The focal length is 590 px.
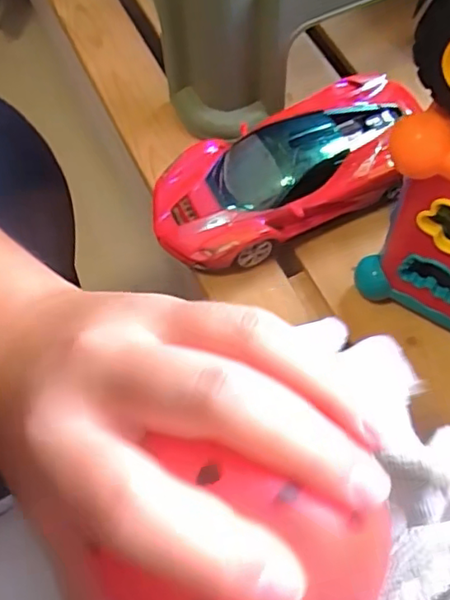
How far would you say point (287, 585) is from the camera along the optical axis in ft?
0.505

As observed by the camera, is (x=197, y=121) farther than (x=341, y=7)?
Yes

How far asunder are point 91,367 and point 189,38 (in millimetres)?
502

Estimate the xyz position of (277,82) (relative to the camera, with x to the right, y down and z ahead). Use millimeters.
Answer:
(53, -212, 569)

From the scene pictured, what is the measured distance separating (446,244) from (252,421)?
288 mm

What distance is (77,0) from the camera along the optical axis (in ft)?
2.288

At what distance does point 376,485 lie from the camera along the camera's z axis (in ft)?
0.550

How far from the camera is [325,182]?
0.503 metres

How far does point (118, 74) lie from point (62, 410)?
1.750ft

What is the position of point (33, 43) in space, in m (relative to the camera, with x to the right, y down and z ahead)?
(-0.359, -0.492, 1.157)

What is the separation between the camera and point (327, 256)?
21.82 inches

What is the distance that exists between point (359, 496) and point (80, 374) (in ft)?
0.301

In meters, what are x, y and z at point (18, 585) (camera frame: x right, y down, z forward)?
(-0.241, 0.339, 0.726)

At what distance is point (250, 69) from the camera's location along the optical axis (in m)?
0.574

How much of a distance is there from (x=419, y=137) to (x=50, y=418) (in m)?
0.264

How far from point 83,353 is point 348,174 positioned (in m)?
0.368

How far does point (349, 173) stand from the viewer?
0.501 meters

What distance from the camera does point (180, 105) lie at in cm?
61.0

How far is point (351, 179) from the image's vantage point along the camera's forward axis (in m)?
0.502
